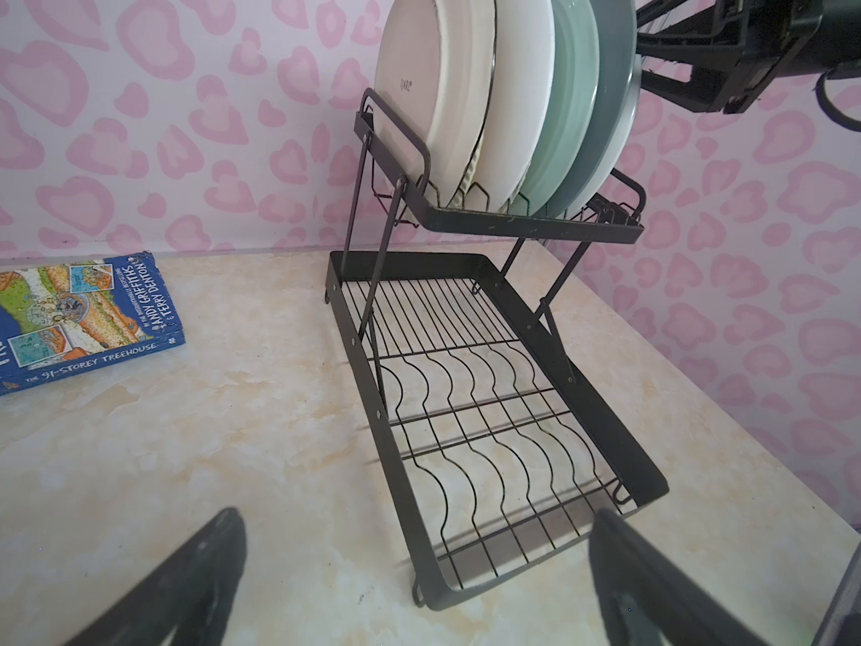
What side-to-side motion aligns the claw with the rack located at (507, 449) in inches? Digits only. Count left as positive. -5
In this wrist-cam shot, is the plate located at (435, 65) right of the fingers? Yes.
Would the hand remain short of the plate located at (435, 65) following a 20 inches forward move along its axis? No.
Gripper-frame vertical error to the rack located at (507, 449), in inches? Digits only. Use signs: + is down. 9
